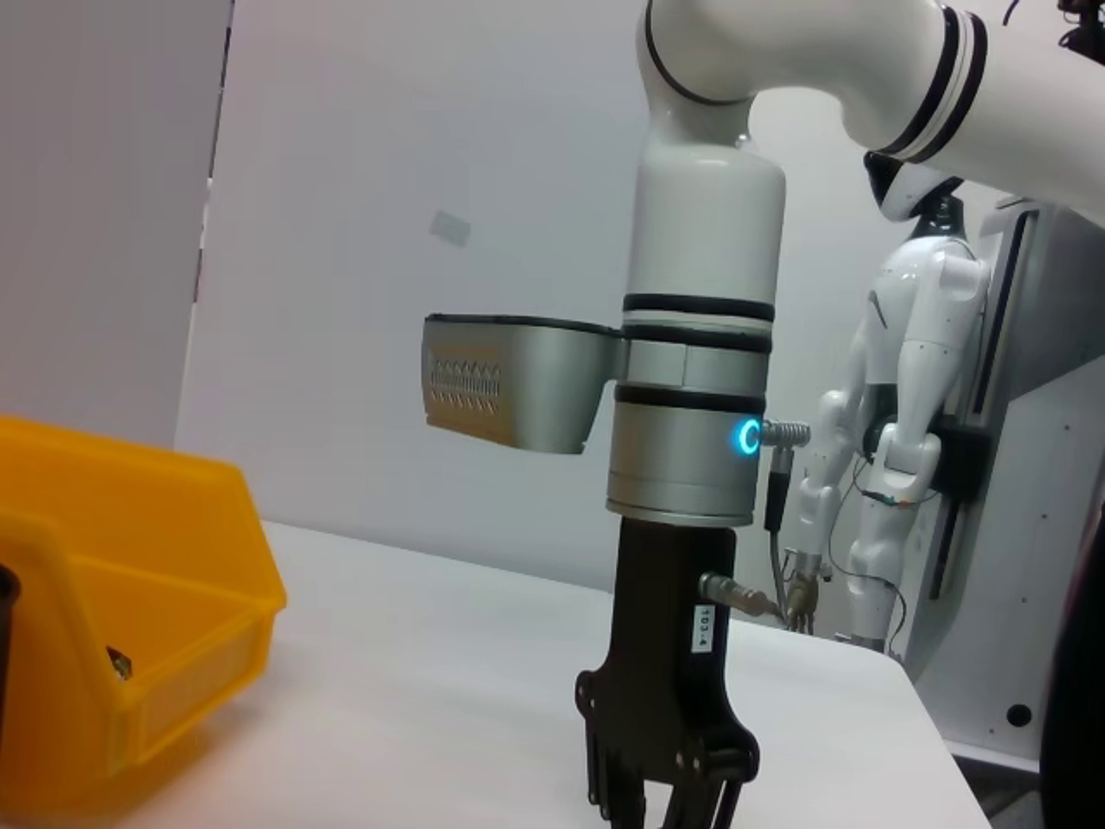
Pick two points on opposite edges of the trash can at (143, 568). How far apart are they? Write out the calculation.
True size: about 16.1 cm
Endpoints: (143, 446), (143, 793)
Size in the image = 793 - 446 = 347 px
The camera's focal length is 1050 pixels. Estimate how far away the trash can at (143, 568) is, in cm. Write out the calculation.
Distance from the camera = focal length * true size / size in the image = 1050 * 16.1 / 347 = 48.7 cm
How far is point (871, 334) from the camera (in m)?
2.081
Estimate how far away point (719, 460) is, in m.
0.394
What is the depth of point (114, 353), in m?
0.762
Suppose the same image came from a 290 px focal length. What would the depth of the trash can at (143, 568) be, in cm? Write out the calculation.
Distance from the camera = focal length * true size / size in the image = 290 * 16.1 / 347 = 13.5 cm
